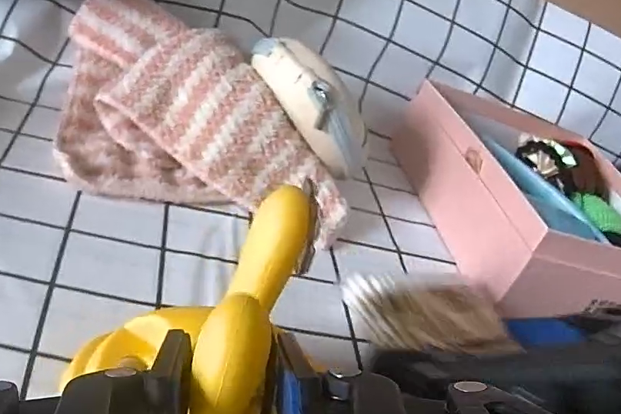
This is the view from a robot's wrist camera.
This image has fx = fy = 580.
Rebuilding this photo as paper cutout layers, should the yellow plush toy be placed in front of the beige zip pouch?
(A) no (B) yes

(B) yes

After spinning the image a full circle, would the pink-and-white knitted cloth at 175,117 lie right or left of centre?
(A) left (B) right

(A) left

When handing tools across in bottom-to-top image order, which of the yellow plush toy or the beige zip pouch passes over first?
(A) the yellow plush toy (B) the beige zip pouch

(A) the yellow plush toy

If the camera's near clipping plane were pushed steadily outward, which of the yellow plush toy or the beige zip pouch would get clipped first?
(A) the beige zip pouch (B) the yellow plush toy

(B) the yellow plush toy

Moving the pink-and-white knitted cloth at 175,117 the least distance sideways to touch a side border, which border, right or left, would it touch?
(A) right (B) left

(B) left

